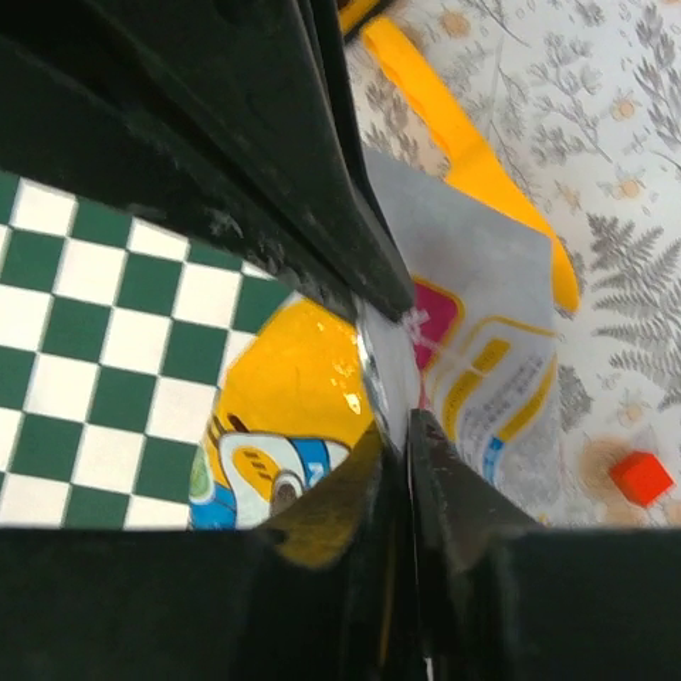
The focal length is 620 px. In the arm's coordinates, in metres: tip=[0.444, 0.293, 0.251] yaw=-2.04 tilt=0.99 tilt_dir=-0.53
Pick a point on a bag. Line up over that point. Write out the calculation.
Bag: pixel (298, 383)
Going straight down, the gripper lands at: (405, 422)
Error right in the image ≈ -0.028 m
Error up in the image ≈ 0.011 m
Image right, in the arm's axes = (cos(yaw), sin(yaw)) = (cos(-2.04), sin(-2.04)) = (-0.452, -0.892)
Image up, in the arm's axes = (-sin(yaw), cos(yaw)) = (0.892, -0.452)
Move = error right × image right + error up × image up = -0.028 × (-0.452, -0.892) + 0.011 × (0.892, -0.452) = (0.022, 0.020) m
Target = tip + move = (0.444, 0.293) + (0.022, 0.020) = (0.466, 0.313) m
Distance to move = √(0.022² + 0.020²) = 0.030 m
Lined up before the move (within 0.02 m)? 0.030 ≥ 0.02, so no
